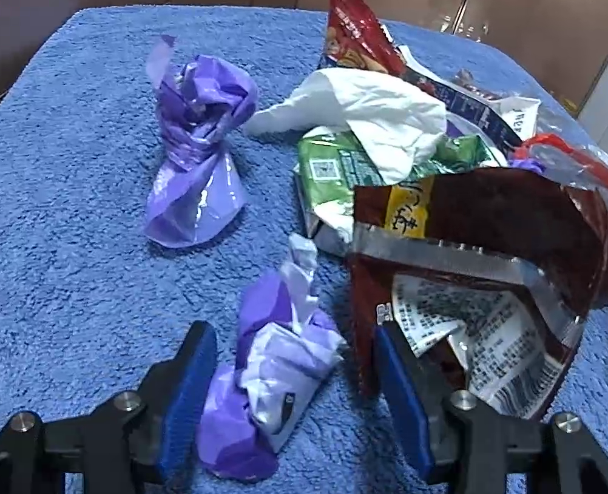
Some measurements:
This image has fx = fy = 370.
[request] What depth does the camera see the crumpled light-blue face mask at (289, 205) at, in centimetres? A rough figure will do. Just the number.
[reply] no crumpled light-blue face mask visible
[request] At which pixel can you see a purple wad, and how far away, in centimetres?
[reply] (269, 387), 10 centimetres
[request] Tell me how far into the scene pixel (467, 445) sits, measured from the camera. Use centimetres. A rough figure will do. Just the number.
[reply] 6
